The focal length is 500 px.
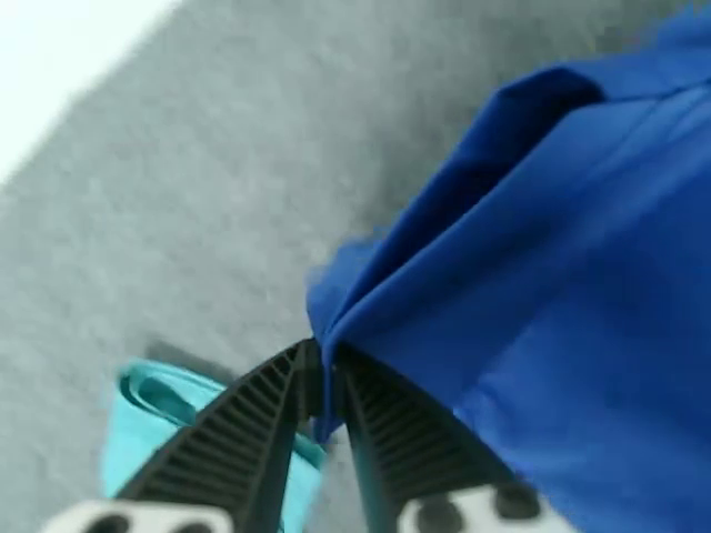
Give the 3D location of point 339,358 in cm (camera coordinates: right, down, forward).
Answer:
(-0.4, 2.3, 12.8)

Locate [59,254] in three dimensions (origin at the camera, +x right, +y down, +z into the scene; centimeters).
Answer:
(-17.1, -0.8, 29.3)

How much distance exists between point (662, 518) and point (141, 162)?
0.287m

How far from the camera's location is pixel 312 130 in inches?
9.57

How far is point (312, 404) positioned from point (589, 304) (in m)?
0.117

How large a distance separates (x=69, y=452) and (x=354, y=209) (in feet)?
0.698

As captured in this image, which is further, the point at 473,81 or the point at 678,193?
the point at 473,81

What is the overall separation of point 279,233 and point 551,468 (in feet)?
0.506

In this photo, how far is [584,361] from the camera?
18.6 cm

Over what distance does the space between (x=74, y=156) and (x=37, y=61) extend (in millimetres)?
52

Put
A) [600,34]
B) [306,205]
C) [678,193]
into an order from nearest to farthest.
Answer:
[678,193], [600,34], [306,205]

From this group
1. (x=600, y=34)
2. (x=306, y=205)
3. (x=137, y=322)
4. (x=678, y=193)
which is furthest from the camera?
(x=137, y=322)

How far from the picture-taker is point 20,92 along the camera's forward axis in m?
0.279

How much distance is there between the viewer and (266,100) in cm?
25.3

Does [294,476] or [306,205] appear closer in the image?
[294,476]

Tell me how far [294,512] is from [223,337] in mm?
88

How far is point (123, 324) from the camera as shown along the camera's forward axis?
27.4 centimetres

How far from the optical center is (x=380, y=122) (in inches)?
9.12

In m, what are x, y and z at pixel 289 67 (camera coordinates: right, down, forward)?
(-0.032, -0.100, 0.250)

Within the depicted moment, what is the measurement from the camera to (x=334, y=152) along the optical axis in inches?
9.38

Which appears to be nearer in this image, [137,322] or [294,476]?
[294,476]

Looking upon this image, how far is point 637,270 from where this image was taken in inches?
7.06

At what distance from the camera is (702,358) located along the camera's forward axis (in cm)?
17.2
